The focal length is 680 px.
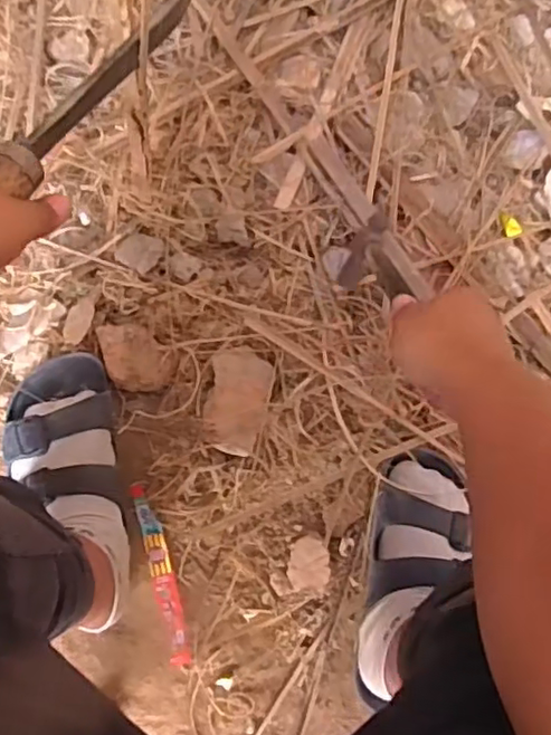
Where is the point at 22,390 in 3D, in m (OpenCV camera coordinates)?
(-0.253, 0.024, 0.669)

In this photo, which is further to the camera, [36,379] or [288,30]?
[288,30]

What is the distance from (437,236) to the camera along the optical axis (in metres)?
0.739

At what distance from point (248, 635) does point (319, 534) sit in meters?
0.128

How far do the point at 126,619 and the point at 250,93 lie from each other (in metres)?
0.565

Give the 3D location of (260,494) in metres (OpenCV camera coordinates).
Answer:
(-0.016, 0.134, 0.710)

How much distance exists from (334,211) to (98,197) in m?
0.249

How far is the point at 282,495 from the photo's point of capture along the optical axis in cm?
71.0

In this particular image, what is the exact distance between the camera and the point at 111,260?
70.9 cm

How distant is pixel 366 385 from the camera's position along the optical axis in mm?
708

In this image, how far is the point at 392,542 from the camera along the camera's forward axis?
678 mm

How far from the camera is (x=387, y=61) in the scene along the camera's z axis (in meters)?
0.730

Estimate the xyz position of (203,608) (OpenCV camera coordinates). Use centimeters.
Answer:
(-7.5, 24.9, 69.0)

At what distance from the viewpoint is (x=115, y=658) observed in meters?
0.668

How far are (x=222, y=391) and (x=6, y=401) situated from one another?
21.7 cm

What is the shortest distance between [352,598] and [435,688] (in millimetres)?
321

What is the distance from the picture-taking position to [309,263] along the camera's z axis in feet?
2.383

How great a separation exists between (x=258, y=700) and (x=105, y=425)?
0.323m

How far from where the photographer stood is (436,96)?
2.520 ft
